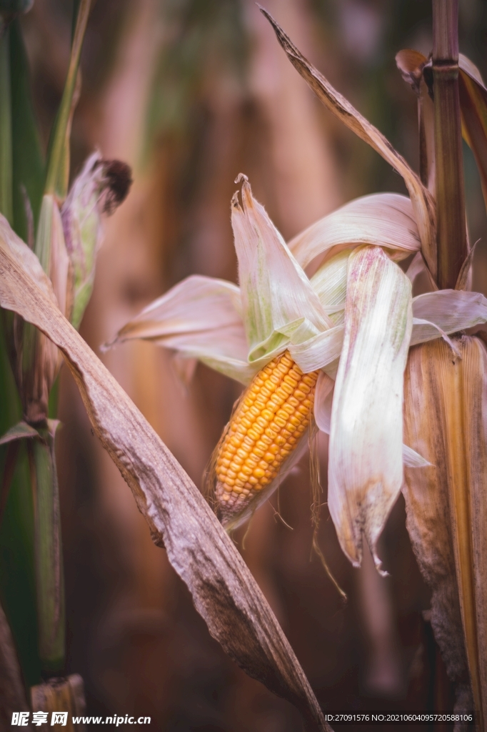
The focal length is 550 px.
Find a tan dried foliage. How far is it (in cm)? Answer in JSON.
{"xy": [370, 138], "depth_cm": 33.9}
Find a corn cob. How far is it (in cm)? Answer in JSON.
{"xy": [263, 432], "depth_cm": 32.6}
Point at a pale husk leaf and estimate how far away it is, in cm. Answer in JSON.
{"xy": [368, 402], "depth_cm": 30.5}
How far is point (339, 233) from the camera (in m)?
0.344
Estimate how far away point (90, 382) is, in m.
0.324
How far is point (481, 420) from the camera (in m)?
0.335
